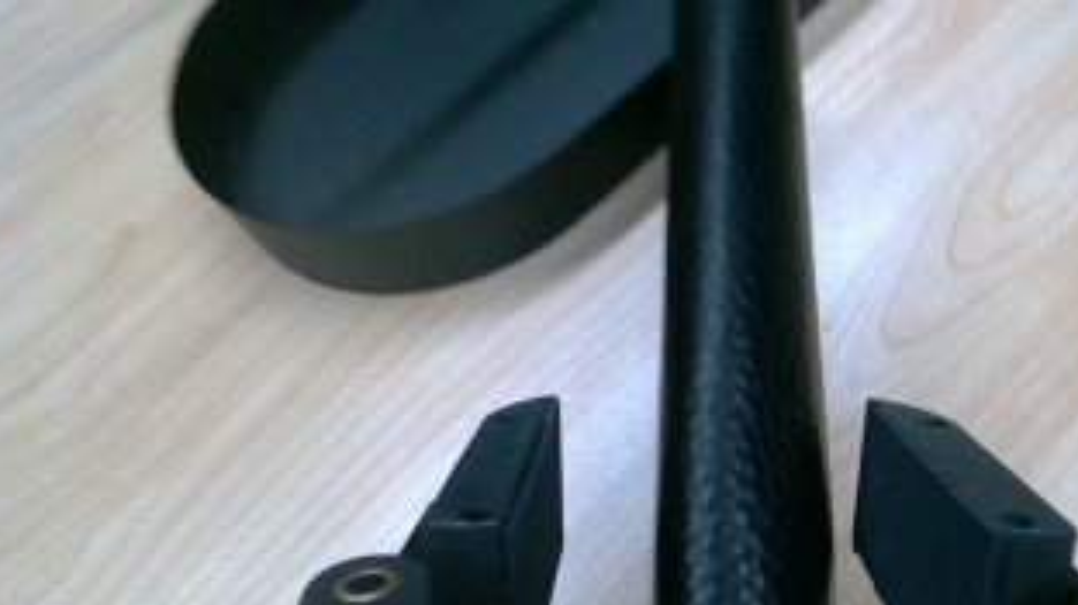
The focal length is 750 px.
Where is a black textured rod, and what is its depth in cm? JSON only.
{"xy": [744, 558], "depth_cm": 9.0}
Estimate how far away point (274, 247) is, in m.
0.221
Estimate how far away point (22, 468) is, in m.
0.222
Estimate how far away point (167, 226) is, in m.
0.254
